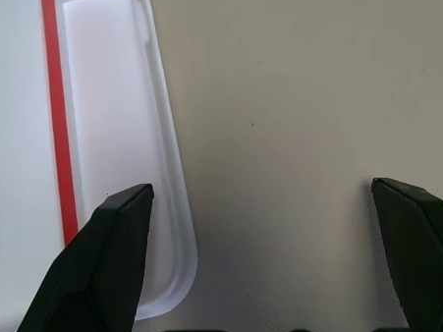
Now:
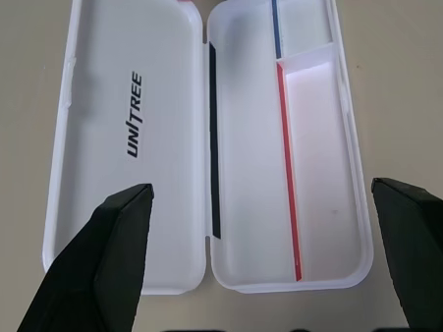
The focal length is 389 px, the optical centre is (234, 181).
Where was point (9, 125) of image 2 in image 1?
out of view
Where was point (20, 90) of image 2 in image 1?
out of view
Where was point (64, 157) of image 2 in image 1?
out of view
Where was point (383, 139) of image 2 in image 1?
out of view
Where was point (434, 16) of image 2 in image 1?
out of view
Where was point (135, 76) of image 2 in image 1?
out of view
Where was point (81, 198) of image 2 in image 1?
out of view
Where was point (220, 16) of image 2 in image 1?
out of view
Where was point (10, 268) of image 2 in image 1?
out of view
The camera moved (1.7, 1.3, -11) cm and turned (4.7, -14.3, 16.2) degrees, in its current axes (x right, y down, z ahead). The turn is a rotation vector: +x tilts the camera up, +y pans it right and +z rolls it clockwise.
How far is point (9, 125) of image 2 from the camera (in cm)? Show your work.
In image 1: out of view, so can't triangulate
Estimated depth ≈ 34.4 cm
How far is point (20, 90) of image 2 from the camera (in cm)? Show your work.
In image 1: out of view, so can't triangulate
Estimated depth ≈ 35.4 cm
